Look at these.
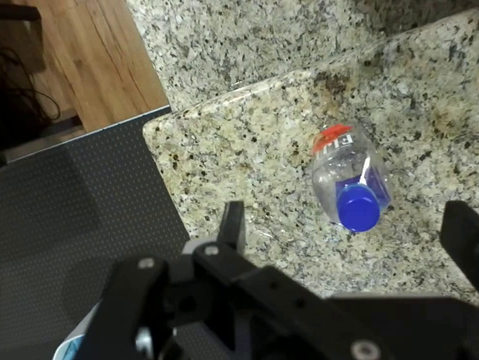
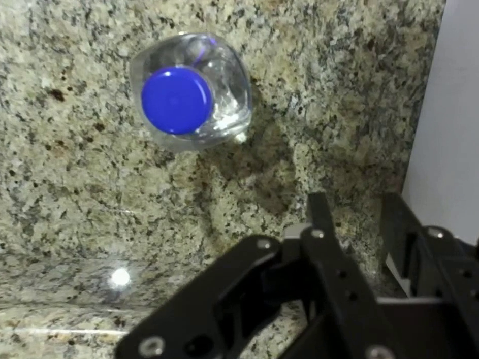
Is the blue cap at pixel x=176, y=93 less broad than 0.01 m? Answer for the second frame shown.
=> nope
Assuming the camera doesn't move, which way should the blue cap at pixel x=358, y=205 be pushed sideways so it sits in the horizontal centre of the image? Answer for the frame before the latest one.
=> left
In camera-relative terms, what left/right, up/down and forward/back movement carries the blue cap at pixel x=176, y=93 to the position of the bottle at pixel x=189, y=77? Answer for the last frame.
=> 0.006 m right, 0.007 m up and 0.000 m back
